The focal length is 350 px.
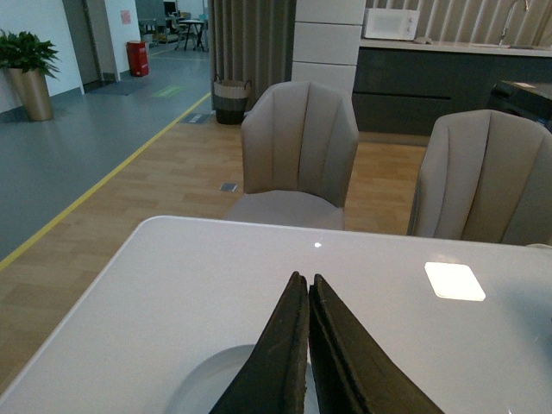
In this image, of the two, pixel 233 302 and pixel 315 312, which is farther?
pixel 233 302

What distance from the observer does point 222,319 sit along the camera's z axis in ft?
1.761

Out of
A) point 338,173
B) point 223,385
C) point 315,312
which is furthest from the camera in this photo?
point 338,173

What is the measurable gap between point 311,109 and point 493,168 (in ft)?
1.820

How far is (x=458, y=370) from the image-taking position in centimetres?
47.0

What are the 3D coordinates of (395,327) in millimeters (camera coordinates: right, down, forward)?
(187, 181, 534)

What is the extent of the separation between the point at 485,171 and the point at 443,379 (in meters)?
0.708

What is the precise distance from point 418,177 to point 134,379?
2.757ft

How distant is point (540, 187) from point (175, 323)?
39.79 inches

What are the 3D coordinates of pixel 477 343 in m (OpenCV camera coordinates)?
(0.303, 0.198, 0.511)

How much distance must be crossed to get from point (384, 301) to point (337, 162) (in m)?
0.598

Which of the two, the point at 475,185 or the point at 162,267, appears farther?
the point at 475,185

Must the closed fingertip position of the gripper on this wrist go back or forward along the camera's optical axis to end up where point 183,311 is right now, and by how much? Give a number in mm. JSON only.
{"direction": "forward", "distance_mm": 448}

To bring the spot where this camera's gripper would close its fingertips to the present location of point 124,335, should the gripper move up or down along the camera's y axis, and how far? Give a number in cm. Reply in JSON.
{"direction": "down", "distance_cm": 16.2}

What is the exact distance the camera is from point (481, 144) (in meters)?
0.955

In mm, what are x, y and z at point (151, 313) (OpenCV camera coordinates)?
(-197, 162, 545)

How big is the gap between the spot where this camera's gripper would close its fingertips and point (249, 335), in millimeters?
434

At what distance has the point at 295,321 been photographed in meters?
0.077

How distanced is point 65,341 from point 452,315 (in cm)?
59.8

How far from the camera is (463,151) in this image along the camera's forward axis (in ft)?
3.125

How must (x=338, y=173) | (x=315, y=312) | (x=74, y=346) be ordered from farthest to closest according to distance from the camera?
(x=338, y=173), (x=74, y=346), (x=315, y=312)

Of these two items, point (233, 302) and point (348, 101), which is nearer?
point (233, 302)

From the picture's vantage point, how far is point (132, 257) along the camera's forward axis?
66.9 centimetres

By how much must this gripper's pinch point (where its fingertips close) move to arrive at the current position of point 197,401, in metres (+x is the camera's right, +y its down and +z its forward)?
(-0.102, 0.206, 0.307)

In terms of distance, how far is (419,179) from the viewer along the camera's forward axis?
37.51 inches

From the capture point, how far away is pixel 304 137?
1.126m

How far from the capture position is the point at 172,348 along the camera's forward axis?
0.485 meters
